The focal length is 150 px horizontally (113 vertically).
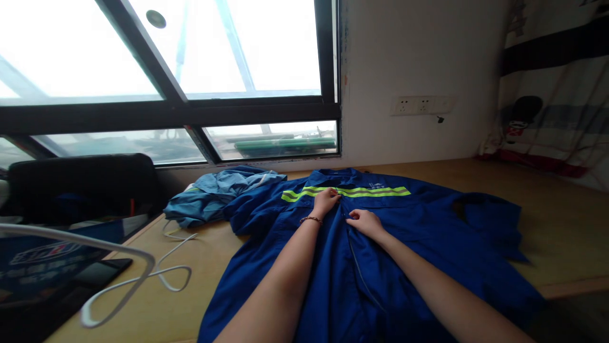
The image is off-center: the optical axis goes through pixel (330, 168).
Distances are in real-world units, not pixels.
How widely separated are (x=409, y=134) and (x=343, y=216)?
0.57 metres

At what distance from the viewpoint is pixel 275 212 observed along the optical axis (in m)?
0.41

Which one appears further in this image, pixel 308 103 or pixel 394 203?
pixel 308 103

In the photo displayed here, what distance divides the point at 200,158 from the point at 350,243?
0.83 m

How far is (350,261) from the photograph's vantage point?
0.28 meters

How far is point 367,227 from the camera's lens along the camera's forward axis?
0.33 meters

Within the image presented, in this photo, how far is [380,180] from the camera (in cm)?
59.7

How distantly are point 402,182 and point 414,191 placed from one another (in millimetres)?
70

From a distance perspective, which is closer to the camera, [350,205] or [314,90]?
[350,205]

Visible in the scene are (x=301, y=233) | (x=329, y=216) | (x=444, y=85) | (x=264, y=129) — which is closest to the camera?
(x=301, y=233)

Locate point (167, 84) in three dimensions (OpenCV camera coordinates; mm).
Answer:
(-519, -356, 471)

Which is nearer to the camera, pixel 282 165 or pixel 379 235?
pixel 379 235

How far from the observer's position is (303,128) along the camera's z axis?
1242mm

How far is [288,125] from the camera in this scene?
123.0 centimetres

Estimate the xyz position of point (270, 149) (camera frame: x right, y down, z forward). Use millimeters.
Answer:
(-282, -123, 694)

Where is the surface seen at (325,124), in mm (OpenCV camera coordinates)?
(-37, -444, 1125)

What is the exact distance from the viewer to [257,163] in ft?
2.27

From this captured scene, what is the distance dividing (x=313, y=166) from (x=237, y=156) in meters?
0.49

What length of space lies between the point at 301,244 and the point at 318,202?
0.16 meters

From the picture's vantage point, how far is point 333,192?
19.65 inches

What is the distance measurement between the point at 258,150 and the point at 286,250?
0.59 metres

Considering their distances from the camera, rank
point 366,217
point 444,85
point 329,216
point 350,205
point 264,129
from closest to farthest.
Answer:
point 366,217 → point 329,216 → point 350,205 → point 444,85 → point 264,129

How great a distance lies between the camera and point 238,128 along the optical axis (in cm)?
125.8
